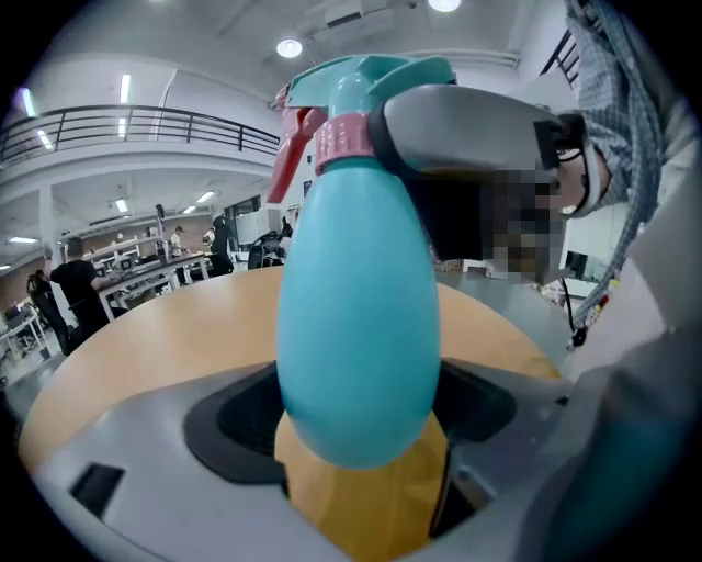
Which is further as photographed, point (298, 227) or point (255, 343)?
point (255, 343)

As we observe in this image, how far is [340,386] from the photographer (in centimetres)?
6.1

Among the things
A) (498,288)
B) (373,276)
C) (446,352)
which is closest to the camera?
(373,276)

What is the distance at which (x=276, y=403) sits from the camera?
0.253ft

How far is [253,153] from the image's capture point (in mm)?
3537

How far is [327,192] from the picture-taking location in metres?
0.07

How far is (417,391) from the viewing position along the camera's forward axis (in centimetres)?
6.5

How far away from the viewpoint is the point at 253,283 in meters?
0.50

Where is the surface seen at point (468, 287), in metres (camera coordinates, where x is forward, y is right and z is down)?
(2.587, 2.026, 0.129)

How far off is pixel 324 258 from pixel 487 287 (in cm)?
345.1

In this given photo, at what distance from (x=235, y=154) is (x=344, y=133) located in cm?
530.3

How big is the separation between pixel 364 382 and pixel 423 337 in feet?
0.10

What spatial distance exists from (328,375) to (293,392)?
0.085 ft

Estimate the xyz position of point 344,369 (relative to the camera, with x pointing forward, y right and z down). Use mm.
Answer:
(60, -4, 35)

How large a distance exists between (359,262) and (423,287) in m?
0.03

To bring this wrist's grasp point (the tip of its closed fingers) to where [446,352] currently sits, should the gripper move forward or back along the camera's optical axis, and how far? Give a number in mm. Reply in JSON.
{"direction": "forward", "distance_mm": 93}

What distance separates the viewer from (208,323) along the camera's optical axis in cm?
27.2

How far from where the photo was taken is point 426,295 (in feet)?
0.22

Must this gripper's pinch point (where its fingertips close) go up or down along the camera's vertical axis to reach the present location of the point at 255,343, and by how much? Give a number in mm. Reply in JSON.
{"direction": "down", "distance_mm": 45}

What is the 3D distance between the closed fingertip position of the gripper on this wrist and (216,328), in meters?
0.31

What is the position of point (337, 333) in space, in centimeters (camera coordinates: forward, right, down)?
(6.0, -0.6, 2.0)

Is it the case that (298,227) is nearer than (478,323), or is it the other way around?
(298,227)

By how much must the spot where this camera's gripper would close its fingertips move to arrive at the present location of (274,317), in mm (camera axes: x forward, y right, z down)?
(190, -163, 21)

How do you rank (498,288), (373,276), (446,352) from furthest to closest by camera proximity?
(498,288) → (446,352) → (373,276)

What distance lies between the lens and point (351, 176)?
0.206 feet
